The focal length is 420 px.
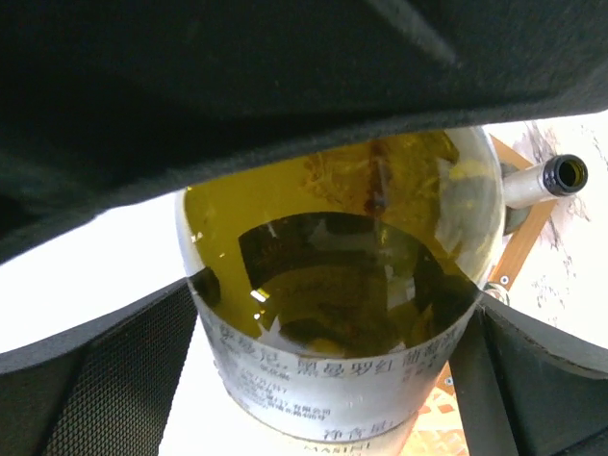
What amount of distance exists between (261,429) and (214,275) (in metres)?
0.051

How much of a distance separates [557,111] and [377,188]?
0.104ft

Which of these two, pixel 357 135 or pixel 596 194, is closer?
pixel 357 135

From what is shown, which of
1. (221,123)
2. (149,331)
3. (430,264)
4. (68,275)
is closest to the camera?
(221,123)

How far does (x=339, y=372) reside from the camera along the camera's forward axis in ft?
0.268

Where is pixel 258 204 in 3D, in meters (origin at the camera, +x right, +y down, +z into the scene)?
(-0.008, -0.004, 0.079)

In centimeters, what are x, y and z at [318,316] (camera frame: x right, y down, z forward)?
(0.3, 1.7, 7.8)

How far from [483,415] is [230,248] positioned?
79 mm

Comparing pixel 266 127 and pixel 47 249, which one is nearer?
pixel 266 127

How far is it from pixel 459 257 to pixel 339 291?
0.024 m

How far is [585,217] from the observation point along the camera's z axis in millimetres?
362

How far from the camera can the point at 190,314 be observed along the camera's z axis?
143mm

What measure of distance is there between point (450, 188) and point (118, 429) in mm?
90

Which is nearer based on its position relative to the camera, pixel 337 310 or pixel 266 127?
pixel 266 127

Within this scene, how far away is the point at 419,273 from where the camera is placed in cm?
7.7

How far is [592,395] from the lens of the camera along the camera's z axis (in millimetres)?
59

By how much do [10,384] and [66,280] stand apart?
63.7 centimetres

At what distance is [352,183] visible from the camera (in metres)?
0.078

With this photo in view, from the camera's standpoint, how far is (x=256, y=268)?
79mm

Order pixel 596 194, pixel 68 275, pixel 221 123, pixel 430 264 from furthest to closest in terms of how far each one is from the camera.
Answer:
pixel 68 275
pixel 596 194
pixel 430 264
pixel 221 123

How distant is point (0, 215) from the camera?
0.156 feet

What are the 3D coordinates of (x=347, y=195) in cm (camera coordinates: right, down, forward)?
(0.8, -0.6, 7.8)

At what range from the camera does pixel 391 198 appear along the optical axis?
0.077 meters
